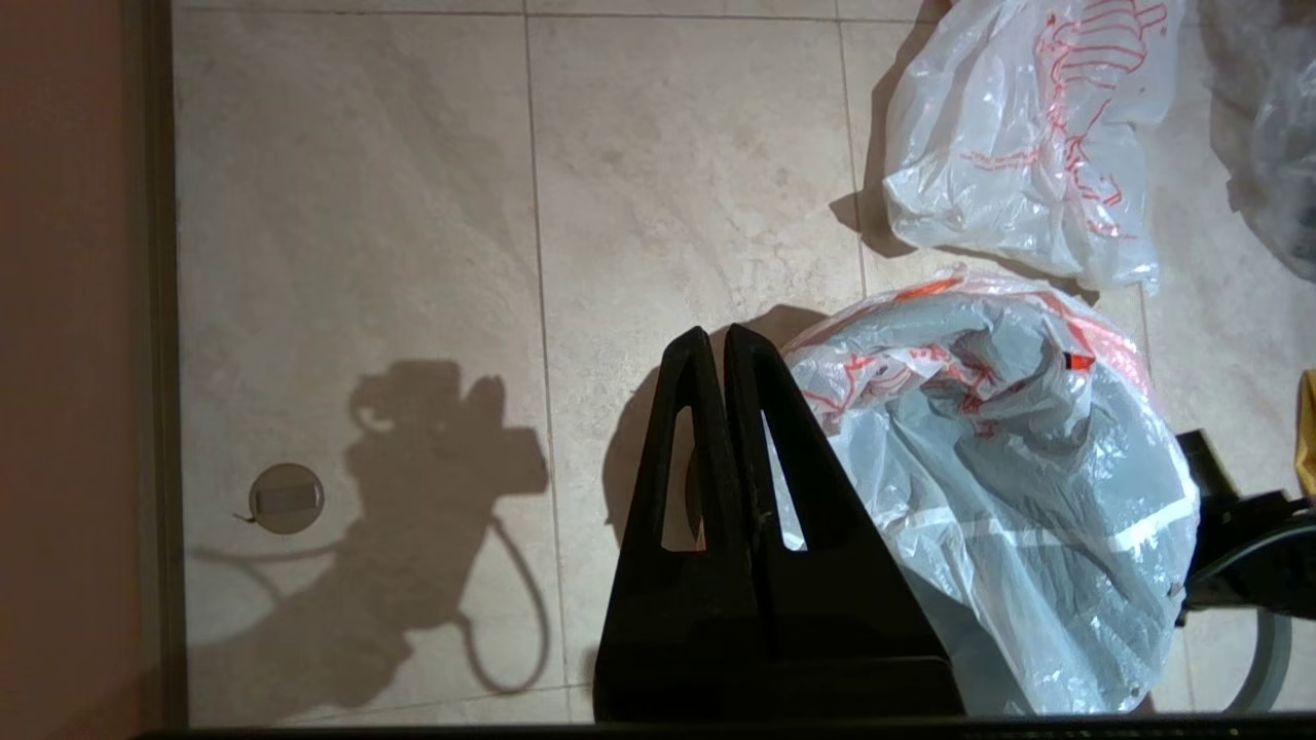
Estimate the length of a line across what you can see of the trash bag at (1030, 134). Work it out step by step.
True size ≈ 24.3 cm
Edge pixels: (887, 120), (1139, 145)
Size in pixels = √((1139 − 887)² + (145 − 120)²) = 253 px
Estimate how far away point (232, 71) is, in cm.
59.9
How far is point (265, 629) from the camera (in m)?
0.559
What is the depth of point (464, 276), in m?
0.611
